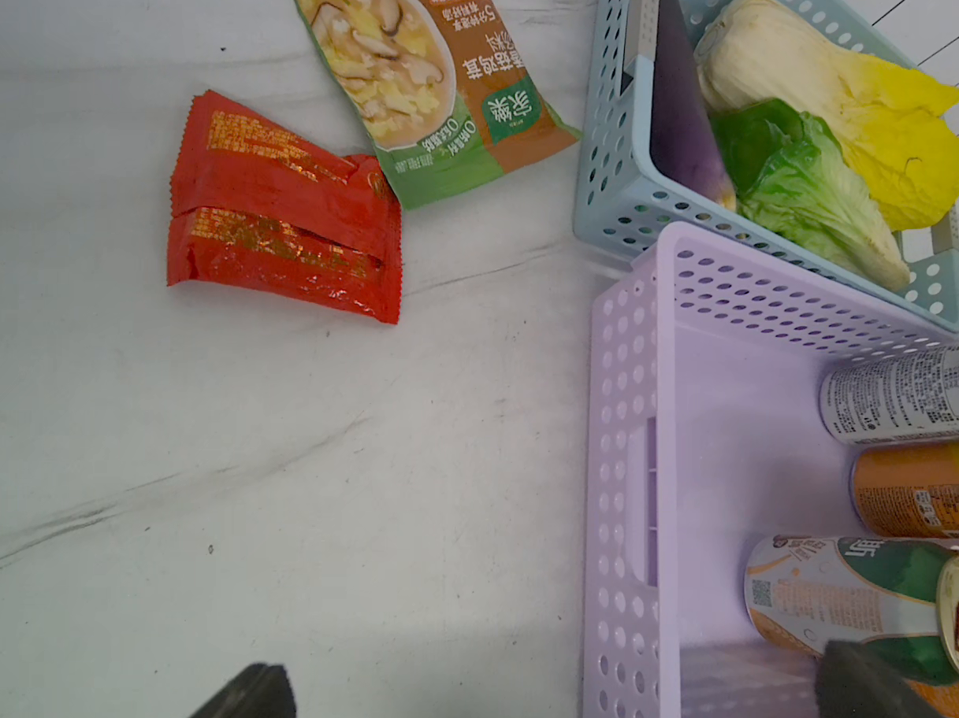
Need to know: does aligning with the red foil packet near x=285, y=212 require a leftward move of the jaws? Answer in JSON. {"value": true}
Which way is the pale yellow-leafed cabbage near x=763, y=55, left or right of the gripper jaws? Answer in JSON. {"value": "right"}
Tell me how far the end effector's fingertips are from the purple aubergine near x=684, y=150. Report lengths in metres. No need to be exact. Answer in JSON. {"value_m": 0.30}
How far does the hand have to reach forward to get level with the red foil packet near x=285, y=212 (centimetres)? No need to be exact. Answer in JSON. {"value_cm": 18}
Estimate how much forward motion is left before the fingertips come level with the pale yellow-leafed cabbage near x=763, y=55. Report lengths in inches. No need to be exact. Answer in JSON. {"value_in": 13}
